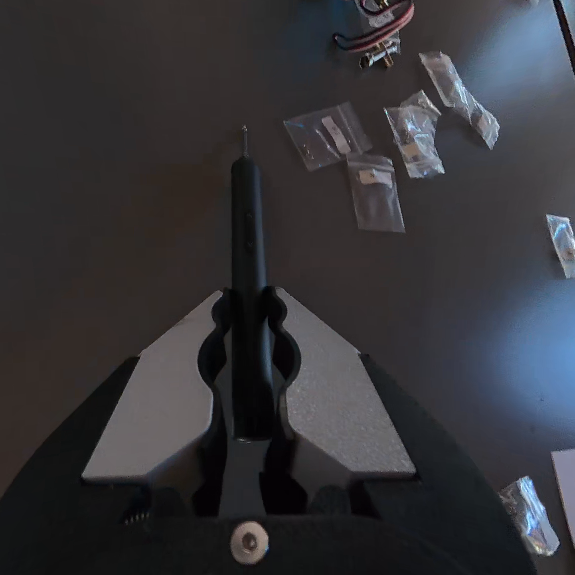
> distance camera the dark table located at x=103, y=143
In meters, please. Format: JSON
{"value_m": 0.178}
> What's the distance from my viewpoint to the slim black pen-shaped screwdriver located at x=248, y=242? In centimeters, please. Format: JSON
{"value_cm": 15.8}
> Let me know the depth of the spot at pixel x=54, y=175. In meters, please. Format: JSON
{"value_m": 0.161}
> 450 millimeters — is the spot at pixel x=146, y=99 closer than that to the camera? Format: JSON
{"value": true}
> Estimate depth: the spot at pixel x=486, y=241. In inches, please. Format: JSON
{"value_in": 11.7}
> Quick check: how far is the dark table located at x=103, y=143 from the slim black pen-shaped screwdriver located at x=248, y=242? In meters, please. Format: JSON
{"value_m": 0.104}
